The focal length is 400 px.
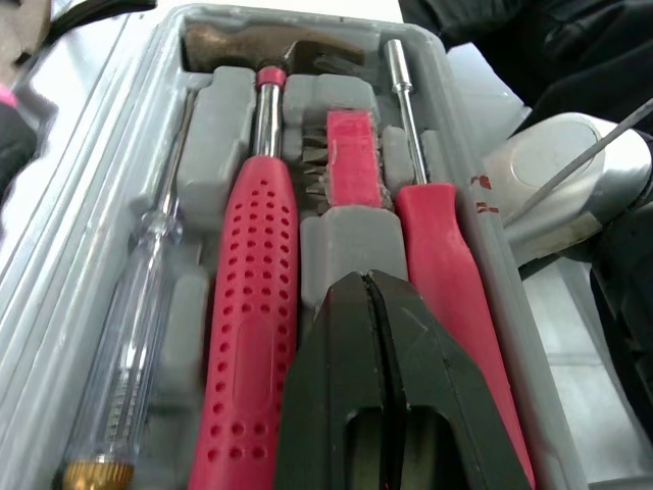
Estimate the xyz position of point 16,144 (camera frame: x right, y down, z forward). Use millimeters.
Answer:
(-88, -29, 111)

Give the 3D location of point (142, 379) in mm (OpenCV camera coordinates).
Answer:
(-42, 29, 90)

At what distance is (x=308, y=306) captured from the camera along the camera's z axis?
0.106 m

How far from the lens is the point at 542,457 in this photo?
8.3 centimetres

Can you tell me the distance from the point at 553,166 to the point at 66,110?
253mm

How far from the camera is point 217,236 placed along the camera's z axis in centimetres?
12.4

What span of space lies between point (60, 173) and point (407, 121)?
112 millimetres

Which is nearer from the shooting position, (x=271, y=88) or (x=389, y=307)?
(x=389, y=307)

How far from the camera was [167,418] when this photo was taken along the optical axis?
9.6 centimetres

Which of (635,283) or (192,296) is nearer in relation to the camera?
(192,296)

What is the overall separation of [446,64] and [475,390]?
141 millimetres

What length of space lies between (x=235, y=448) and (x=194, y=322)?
0.104 ft

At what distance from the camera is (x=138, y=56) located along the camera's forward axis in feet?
0.458

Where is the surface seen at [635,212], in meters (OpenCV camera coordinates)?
(0.165, -0.020, 0.214)

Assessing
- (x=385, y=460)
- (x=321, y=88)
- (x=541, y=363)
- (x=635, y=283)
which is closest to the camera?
(x=385, y=460)

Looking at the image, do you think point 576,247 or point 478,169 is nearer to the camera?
point 478,169

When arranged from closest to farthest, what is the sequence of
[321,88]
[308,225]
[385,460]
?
[385,460] < [308,225] < [321,88]

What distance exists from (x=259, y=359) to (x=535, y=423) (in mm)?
62

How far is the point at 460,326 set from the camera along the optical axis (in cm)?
9.6

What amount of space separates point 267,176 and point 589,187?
0.193m

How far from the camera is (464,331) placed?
9.5cm

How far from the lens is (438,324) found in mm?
73

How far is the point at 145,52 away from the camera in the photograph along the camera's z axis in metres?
0.141
